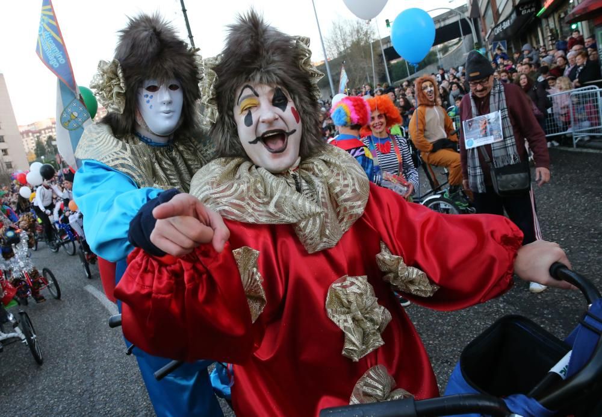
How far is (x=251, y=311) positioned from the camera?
1434 millimetres

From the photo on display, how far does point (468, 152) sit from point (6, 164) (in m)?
71.4

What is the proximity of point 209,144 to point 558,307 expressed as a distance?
2.86 meters

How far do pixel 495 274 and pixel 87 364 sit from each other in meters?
4.11

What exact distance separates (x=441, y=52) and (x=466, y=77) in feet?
158

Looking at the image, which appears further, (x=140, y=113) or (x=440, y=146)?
(x=440, y=146)

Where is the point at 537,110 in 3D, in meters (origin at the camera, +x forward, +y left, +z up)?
(7.16, -3.72, 1.54)

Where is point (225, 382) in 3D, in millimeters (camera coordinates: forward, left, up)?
(2084, 346, -798)

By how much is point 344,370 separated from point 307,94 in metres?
1.03

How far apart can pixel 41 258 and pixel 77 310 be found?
6.34 meters

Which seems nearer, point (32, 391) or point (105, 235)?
point (105, 235)

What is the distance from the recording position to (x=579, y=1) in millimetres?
12641

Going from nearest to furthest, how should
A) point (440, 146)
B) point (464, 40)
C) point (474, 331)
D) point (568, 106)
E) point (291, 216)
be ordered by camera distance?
point (291, 216)
point (474, 331)
point (440, 146)
point (568, 106)
point (464, 40)

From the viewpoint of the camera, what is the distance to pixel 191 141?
7.17ft

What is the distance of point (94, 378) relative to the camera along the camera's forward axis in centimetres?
404

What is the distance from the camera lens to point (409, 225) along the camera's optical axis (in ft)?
5.46

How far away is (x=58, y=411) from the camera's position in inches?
144

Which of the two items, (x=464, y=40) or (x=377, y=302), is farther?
(x=464, y=40)

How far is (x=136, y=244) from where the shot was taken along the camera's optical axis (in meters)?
1.13

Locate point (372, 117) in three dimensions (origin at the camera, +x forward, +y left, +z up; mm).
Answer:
(4637, -727, 929)

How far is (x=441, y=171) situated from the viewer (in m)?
8.80

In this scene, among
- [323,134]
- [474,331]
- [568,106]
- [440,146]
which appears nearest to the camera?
[323,134]

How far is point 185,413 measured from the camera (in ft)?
6.70
